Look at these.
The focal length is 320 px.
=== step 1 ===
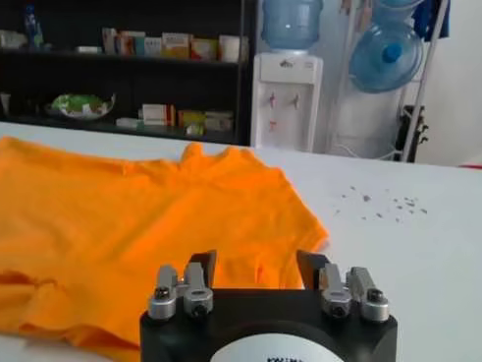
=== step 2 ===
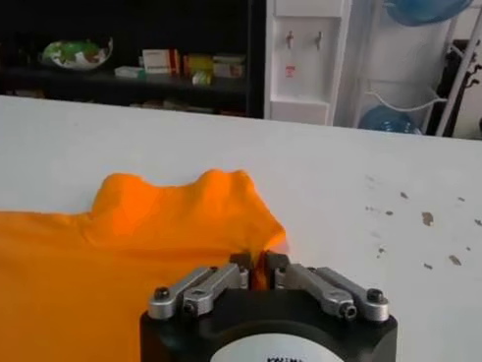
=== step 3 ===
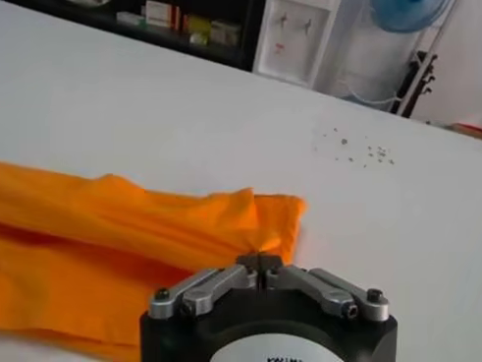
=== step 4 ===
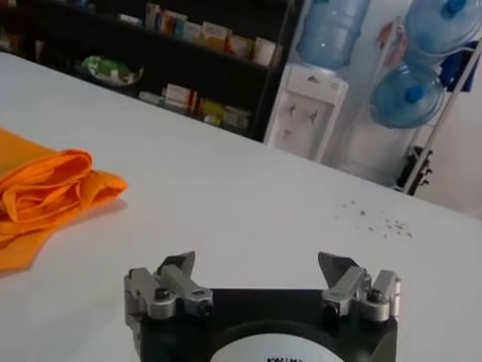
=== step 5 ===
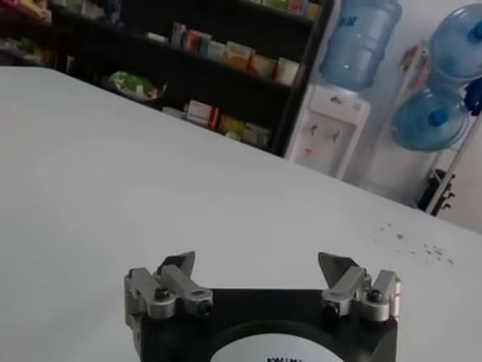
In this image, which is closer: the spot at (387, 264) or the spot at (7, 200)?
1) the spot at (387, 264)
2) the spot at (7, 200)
2
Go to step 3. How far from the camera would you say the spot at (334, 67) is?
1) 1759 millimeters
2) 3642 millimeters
1
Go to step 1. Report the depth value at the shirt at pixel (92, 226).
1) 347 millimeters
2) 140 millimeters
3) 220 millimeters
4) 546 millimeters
1
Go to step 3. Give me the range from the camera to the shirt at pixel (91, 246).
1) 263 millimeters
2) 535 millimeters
1
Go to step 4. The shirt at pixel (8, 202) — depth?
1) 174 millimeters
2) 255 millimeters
2
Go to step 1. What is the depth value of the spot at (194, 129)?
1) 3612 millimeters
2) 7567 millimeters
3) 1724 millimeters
3
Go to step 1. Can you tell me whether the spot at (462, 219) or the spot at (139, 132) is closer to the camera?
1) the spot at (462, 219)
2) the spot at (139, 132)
1
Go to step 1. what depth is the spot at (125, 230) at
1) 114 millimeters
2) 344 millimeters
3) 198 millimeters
2
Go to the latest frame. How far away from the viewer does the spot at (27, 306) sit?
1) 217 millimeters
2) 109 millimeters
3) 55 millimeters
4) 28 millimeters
1
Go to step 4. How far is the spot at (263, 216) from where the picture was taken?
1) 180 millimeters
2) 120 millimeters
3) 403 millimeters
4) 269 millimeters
3
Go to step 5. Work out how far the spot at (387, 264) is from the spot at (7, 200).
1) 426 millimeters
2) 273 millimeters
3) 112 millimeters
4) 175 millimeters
1
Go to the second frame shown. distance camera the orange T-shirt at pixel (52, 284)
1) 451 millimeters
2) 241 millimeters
2
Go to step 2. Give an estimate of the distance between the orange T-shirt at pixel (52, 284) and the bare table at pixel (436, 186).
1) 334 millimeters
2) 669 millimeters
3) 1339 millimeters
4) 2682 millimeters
1
